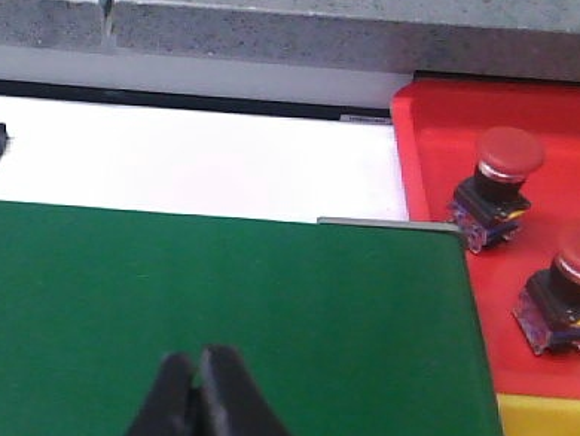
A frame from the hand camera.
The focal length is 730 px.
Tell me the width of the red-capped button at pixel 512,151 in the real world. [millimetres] about 36 millimeters
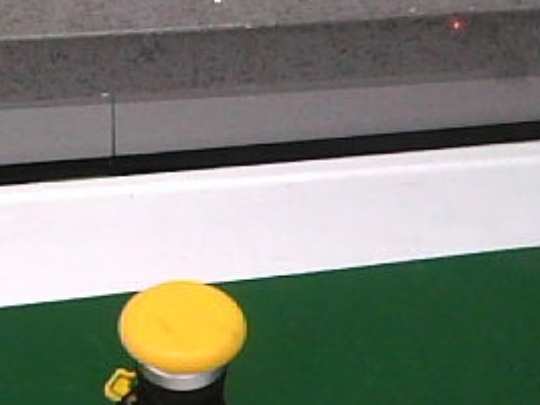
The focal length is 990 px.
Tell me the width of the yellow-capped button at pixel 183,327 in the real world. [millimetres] about 39 millimeters
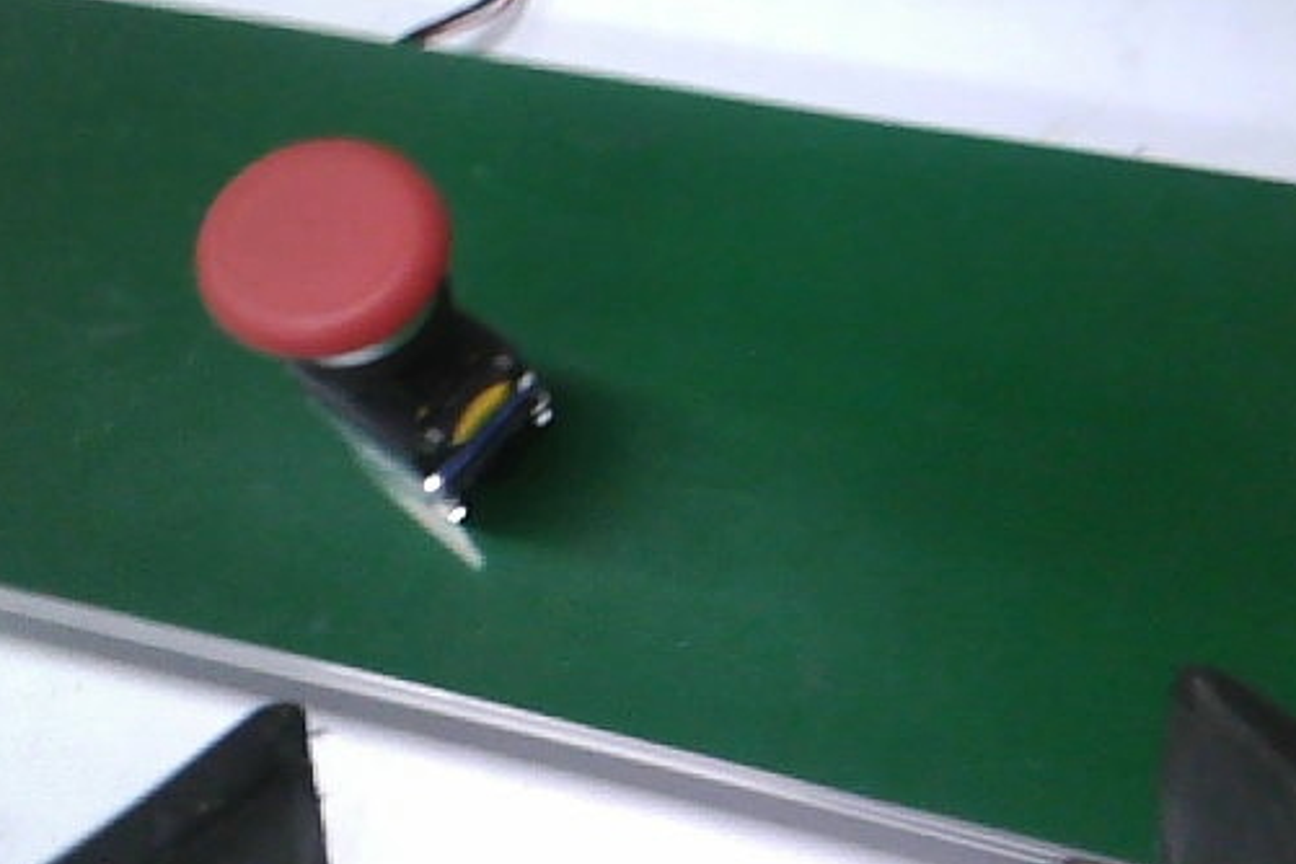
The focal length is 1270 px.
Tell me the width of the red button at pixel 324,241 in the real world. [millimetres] about 35 millimeters
